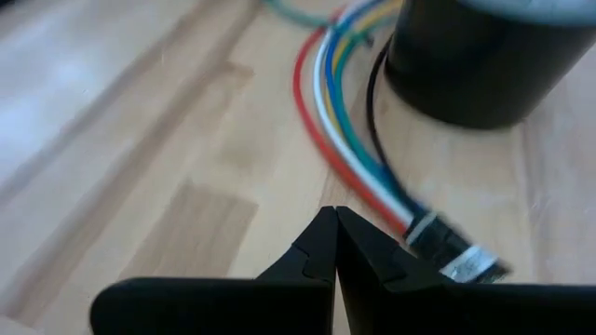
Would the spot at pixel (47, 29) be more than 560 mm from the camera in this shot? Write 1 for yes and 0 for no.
0
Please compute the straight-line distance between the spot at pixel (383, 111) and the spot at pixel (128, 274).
about 175 mm
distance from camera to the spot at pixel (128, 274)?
about 138 mm
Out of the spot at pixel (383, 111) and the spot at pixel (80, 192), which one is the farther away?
the spot at pixel (383, 111)
